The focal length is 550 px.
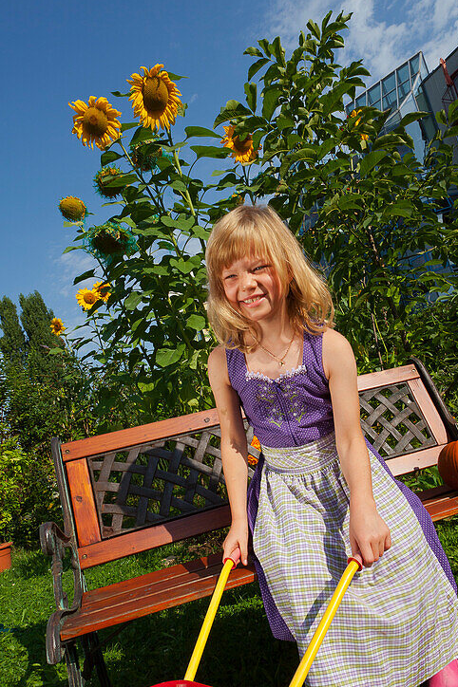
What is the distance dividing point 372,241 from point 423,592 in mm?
2476

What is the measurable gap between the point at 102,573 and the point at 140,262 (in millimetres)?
3128

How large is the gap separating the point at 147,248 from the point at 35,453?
21.1ft

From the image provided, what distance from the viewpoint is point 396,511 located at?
1.93 metres

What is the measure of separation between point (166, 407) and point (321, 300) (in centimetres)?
214

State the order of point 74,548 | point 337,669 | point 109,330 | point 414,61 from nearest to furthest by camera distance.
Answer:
point 337,669
point 74,548
point 109,330
point 414,61

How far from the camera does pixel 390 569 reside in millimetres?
1783

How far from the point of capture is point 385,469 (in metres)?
2.11

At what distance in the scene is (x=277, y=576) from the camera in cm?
184

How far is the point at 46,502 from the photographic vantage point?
7746mm

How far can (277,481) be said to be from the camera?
2.14 metres

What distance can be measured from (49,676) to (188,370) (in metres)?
1.94

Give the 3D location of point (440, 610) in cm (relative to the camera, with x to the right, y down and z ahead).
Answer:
(76, 95, 184)

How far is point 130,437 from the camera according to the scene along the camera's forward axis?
2.95m

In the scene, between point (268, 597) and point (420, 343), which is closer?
point (268, 597)

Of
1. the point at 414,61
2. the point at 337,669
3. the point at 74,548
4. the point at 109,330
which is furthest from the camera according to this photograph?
the point at 414,61

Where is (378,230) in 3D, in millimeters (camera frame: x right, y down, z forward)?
(1025, -764, 3818)

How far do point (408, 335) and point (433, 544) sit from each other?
2172mm

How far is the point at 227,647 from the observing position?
2.76 meters

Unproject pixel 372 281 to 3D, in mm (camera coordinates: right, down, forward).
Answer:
(954, -403, 3664)

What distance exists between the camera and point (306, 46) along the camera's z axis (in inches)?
141

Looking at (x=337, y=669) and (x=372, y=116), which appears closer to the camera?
(x=337, y=669)
